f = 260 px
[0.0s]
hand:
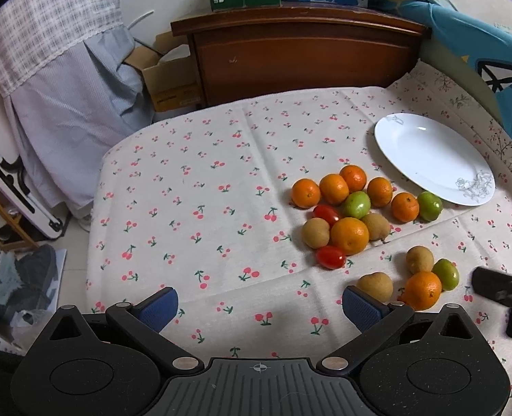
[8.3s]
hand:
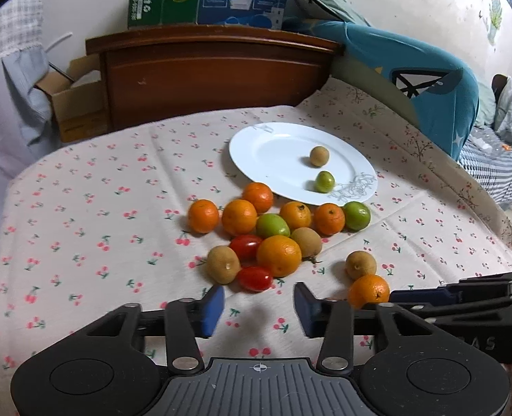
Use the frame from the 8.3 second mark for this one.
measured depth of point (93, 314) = 6.0 inches
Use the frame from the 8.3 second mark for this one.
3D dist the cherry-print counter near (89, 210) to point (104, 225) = 1.3 inches
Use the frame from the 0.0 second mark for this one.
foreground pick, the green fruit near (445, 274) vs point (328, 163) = the green fruit near (445, 274)
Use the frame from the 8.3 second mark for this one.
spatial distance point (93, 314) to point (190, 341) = 5.4 inches
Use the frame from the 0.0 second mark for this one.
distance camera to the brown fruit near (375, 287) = 6.9 inches
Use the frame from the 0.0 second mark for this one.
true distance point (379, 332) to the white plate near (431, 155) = 13.3 inches
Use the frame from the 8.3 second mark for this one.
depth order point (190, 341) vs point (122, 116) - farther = point (122, 116)
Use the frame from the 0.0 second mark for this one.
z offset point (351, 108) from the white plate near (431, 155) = 3.5 inches
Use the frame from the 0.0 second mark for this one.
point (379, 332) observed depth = 2.7 inches
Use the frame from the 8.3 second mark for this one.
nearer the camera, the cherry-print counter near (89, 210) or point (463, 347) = point (463, 347)
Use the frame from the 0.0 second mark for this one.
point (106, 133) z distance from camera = 20.2 inches
